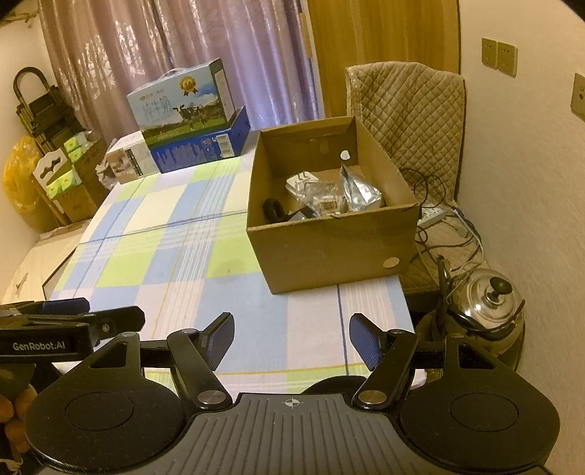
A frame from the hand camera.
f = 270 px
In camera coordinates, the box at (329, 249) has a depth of 34.3 cm.
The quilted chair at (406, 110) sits 74.6 cm from the camera.
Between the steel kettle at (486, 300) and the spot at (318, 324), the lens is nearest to the spot at (318, 324).
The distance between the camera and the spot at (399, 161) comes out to 86.9 cm.
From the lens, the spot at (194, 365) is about 7.0 cm away.
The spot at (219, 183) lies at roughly 67.5 cm from the camera.
